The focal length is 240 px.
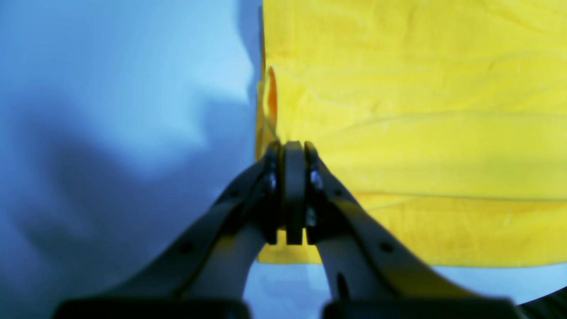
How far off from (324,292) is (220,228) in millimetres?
135

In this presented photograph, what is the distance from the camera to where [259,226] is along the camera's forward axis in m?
0.094

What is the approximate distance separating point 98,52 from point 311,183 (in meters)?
0.207

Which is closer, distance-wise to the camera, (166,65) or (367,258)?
(367,258)

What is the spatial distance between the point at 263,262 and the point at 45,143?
207mm

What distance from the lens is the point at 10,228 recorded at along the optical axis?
206mm

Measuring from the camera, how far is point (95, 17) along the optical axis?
7.39 inches

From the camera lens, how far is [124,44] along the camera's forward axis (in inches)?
7.24

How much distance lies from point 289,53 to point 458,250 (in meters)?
0.184

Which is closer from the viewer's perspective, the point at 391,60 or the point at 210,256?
the point at 210,256

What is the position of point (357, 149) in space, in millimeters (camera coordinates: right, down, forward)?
(46, -8, 161)

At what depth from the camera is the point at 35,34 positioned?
19.8cm

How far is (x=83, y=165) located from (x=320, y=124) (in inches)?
7.58

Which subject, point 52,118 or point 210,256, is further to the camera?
point 52,118

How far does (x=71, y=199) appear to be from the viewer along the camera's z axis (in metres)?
0.196

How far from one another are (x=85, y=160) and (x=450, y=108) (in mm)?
281

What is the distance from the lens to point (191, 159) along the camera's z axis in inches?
7.03

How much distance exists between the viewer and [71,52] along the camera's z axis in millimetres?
192

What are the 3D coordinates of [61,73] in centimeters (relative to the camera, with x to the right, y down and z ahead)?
(-18.6, -7.2, 19.4)

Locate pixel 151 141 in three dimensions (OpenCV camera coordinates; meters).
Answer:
(-0.105, -0.016, 0.184)

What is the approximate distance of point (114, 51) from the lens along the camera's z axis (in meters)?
0.186
